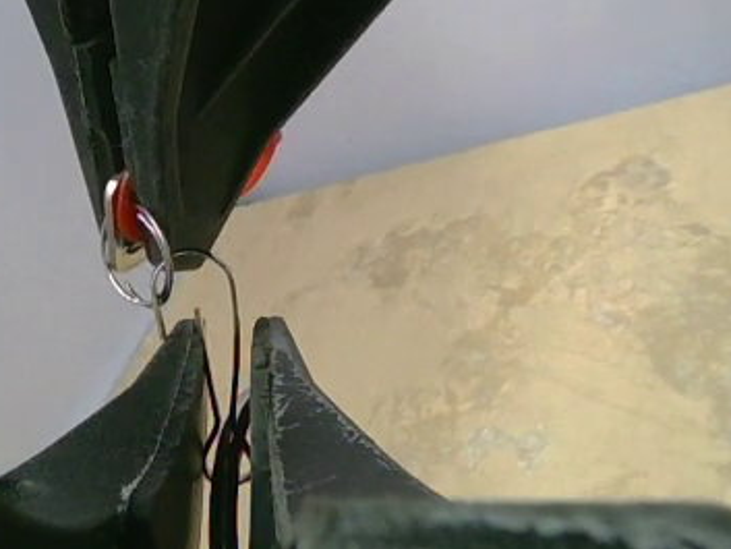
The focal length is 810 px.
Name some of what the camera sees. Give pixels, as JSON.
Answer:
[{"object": "keyring", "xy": [162, 278]}]

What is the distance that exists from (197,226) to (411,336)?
547mm

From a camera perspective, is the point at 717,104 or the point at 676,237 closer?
the point at 676,237

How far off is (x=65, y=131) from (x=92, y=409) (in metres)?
0.305

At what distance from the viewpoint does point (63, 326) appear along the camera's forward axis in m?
0.826

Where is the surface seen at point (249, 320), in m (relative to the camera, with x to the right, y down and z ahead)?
(-0.117, 0.045, 0.803)

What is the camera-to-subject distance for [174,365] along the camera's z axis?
11.5cm

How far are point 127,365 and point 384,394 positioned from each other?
1.171 ft

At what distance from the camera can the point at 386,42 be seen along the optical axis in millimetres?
806

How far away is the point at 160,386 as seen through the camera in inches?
4.21

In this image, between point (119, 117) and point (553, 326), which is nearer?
point (119, 117)

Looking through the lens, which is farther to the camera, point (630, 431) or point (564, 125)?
point (564, 125)

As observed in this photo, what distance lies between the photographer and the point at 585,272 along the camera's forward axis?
63.4cm

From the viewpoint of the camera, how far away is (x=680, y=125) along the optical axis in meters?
0.699

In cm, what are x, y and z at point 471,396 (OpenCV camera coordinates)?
(7.4, 8.7, 60.2)

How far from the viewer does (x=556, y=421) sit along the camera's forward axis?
0.554 m

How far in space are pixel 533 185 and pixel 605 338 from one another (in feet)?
0.651

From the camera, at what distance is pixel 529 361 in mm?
600
